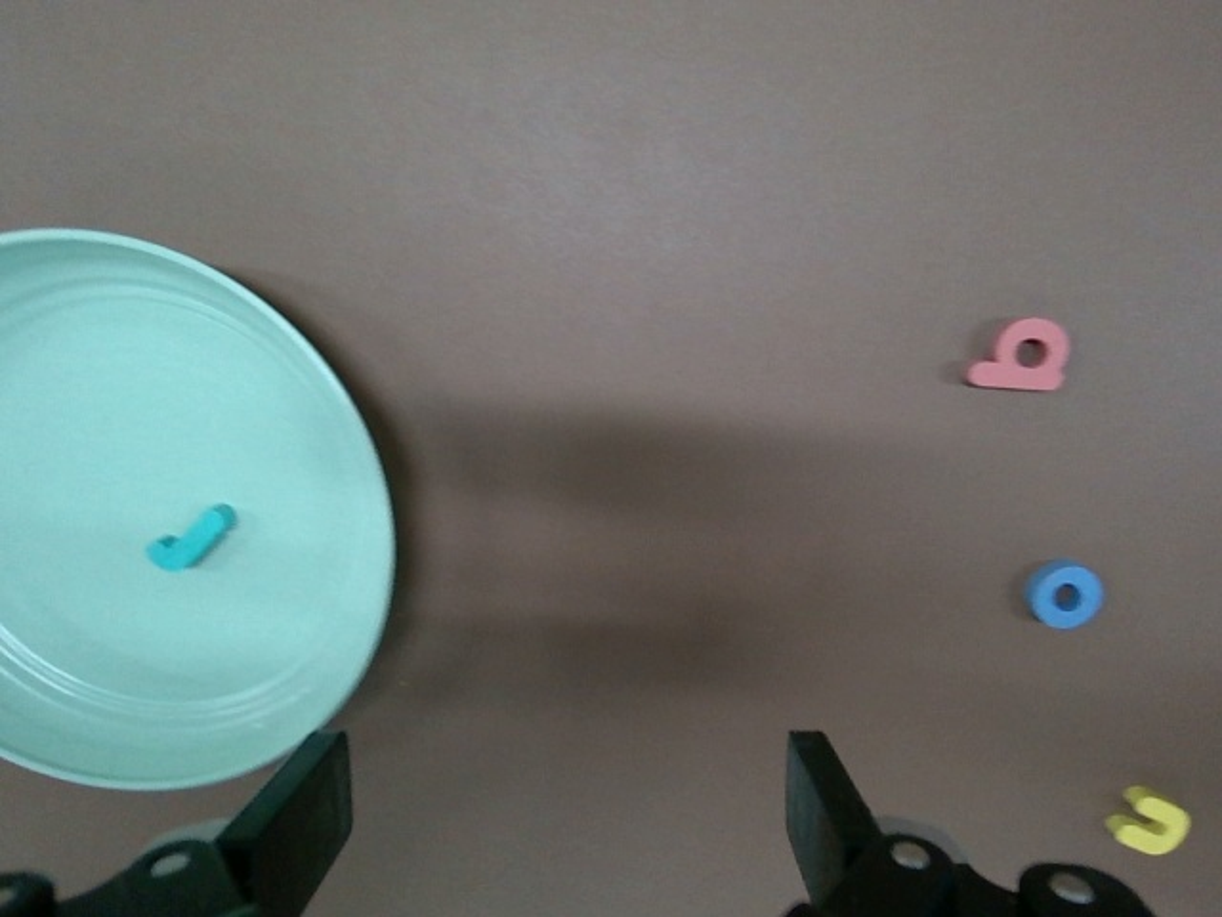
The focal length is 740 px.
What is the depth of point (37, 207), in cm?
25.4
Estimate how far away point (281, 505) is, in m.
0.27
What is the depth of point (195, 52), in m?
0.24
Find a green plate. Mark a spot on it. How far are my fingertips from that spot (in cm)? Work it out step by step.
Where the fingertips would meet: at (570, 746), depth ~ 16.4 cm
Green plate: at (365, 575), depth ~ 25.9 cm
Forward = object depth - fingertip depth = 25.9 - 16.4 = 9.5 cm
Right of the fingertips ~ -7.8 cm
Down from the fingertips ~ -2.4 cm
Distance = sqrt(forward**2 + right**2 + down**2) = sqrt(9.5**2 + (-7.8)**2 + (-2.4)**2) = 12.5 cm
